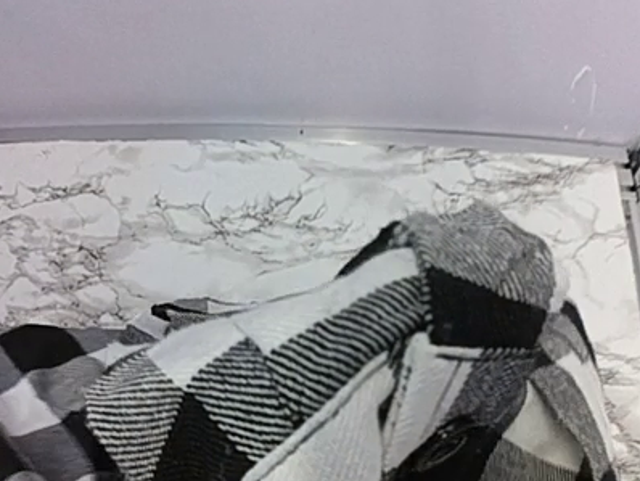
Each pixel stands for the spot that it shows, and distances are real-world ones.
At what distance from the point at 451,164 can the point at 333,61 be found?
0.495ft

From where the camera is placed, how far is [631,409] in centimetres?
39.8

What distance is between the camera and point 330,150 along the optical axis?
54.7 cm

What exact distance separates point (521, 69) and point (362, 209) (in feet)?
0.650

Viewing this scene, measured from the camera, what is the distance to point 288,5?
43.8 cm

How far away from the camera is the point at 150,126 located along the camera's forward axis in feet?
1.916

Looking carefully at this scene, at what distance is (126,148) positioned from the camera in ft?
1.874

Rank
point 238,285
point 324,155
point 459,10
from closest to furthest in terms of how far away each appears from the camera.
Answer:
point 459,10 < point 238,285 < point 324,155

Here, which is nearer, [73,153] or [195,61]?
[195,61]

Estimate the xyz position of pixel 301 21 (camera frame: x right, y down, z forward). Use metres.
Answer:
(-0.016, -0.189, 0.454)

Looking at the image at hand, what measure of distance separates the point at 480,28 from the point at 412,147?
144 millimetres

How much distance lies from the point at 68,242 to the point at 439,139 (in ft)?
1.276

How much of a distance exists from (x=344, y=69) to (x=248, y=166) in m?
0.135

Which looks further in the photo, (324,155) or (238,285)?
(324,155)

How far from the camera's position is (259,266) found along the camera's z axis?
1.610ft

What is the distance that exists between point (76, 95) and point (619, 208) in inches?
22.96

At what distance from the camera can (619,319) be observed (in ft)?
1.435

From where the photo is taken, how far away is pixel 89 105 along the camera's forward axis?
57.3 cm

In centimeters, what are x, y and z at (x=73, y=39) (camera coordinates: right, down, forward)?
(-24.3, -19.7, 48.4)

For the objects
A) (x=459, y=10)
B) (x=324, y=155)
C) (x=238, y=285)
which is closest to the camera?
(x=459, y=10)

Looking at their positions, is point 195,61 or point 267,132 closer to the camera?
point 195,61

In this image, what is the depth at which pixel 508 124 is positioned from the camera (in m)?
0.537

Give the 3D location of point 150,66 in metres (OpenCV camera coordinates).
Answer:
(-0.169, -0.171, 0.514)
